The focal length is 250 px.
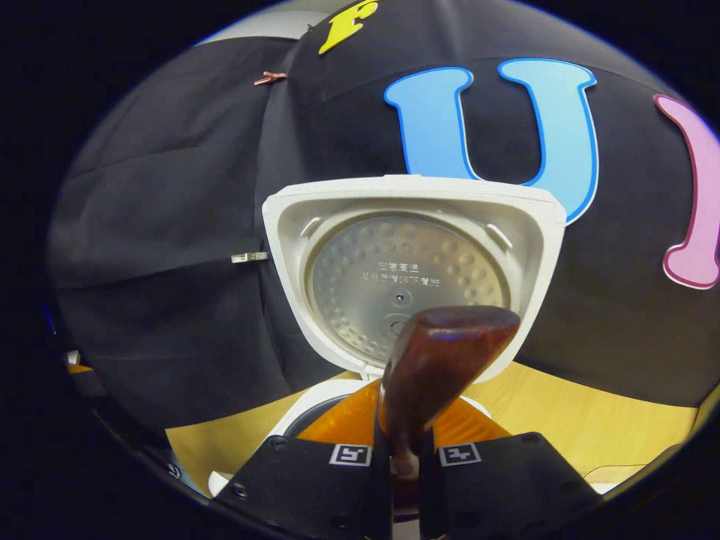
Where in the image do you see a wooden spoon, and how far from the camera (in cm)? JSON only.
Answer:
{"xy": [431, 367], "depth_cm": 6.0}

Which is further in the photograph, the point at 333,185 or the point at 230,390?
the point at 230,390

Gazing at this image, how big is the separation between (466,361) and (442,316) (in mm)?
16

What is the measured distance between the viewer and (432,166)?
30.3cm

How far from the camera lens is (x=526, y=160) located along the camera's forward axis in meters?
0.217

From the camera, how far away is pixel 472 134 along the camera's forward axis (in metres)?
0.248

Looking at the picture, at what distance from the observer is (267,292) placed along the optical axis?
0.788 meters

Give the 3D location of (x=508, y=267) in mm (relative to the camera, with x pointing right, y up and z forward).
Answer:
(104, 3, 148)

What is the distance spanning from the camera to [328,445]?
0.066 m

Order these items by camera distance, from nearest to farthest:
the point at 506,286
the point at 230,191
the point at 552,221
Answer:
the point at 552,221, the point at 506,286, the point at 230,191

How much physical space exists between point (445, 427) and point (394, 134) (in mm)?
404

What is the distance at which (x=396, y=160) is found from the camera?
34.5 cm

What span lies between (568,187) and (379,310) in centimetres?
28.0

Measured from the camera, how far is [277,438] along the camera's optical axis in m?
0.067

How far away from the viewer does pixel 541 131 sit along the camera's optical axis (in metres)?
0.180

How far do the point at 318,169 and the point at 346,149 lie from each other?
0.092m

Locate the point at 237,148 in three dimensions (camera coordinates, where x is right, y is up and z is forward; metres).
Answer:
(-0.345, 0.368, 0.512)

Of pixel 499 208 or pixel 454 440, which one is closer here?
pixel 454 440
